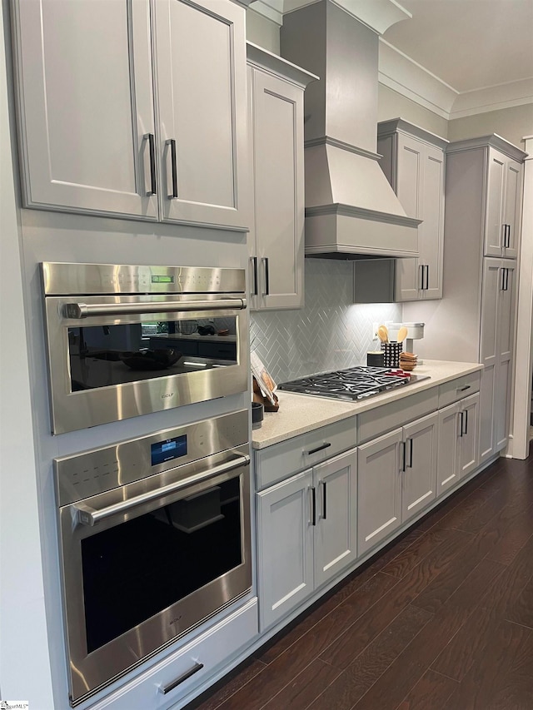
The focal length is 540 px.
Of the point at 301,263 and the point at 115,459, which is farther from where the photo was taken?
the point at 301,263

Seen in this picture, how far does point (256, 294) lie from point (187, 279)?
2.44 feet

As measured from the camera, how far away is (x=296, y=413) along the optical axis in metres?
2.54

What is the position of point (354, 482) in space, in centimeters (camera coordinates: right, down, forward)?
(44, 63, 266)

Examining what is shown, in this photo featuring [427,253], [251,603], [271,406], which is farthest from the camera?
[427,253]

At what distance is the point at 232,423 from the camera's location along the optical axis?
1.97m

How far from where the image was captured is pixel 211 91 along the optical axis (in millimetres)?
1787

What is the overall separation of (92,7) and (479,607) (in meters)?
2.82

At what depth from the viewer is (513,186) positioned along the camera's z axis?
167 inches

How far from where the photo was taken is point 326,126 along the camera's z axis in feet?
9.33

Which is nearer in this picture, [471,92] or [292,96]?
[292,96]

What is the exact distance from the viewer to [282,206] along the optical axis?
8.40 feet

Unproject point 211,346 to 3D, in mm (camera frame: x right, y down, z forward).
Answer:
(-190, -29, 1865)

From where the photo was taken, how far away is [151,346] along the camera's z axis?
5.45 feet

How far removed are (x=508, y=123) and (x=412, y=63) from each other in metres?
1.13

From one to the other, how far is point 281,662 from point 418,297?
101 inches

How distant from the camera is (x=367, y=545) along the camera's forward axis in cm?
280

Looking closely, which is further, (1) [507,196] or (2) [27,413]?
(1) [507,196]

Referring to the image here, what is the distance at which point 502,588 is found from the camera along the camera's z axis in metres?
2.70

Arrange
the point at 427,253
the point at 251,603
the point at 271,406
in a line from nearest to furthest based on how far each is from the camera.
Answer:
the point at 251,603, the point at 271,406, the point at 427,253

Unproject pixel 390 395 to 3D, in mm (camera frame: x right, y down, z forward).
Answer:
(671, 221, 2910)

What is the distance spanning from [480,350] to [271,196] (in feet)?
7.58

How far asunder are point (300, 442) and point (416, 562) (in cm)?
120
